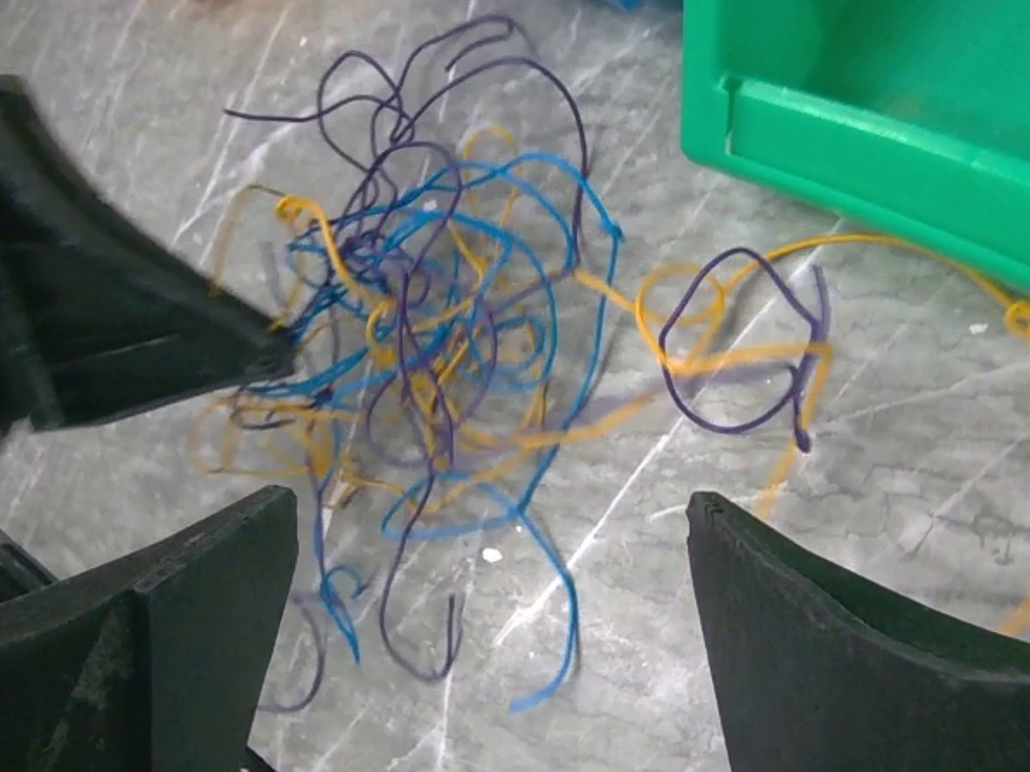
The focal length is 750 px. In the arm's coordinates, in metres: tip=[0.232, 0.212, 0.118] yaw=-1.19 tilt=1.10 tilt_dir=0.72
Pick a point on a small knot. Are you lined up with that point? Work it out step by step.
Small knot: pixel (1025, 320)
Spot straight below the gripper: (691, 505)
Error right in the picture ≈ 0.093 m
Error up in the picture ≈ 0.048 m
Picture right, in the arm's axes = (cos(yaw), sin(yaw)) = (cos(-1.19), sin(-1.19)) = (0.372, -0.928)
Picture up, in the arm's axes = (-sin(yaw), cos(yaw)) = (0.928, 0.372)
Move = error right × picture right + error up × picture up = 0.093 × (0.372, -0.928) + 0.048 × (0.928, 0.372) = (0.079, -0.068) m
Goal = tip + move = (0.232, 0.212) + (0.079, -0.068) = (0.311, 0.144) m
Length of the move = √(0.079² + (-0.068)²) = 0.104 m
Lined up (within 0.02 m)? 0.104 ≥ 0.02, so no
